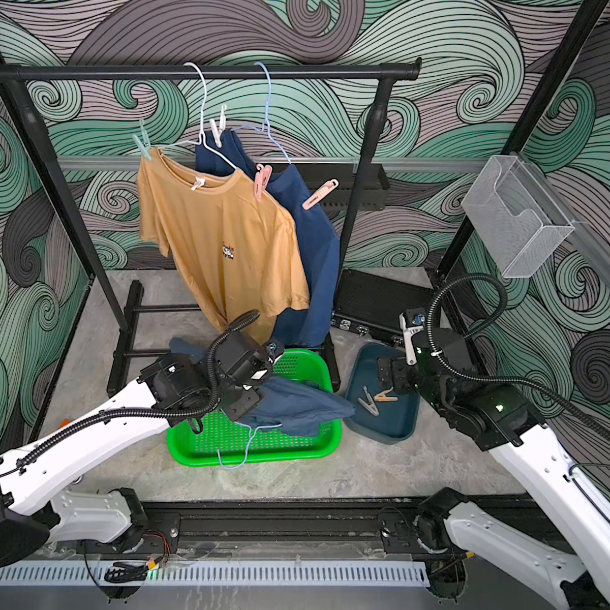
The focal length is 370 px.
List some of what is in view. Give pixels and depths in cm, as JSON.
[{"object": "white grey clothespin", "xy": [369, 403], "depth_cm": 91.9}, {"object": "dark navy t-shirt", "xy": [286, 185], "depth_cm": 64.0}, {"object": "black base rail", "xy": [221, 530], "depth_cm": 76.2}, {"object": "pink white clothespin", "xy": [322, 192], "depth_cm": 58.3}, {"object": "black clothes rack", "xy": [123, 353], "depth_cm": 98.8}]
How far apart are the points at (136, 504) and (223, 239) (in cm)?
52.6
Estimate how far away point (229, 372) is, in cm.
50.8
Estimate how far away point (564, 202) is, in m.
0.792
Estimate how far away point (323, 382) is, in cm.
88.0
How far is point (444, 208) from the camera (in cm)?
109.9
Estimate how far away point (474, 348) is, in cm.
110.4
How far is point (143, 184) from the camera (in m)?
0.826
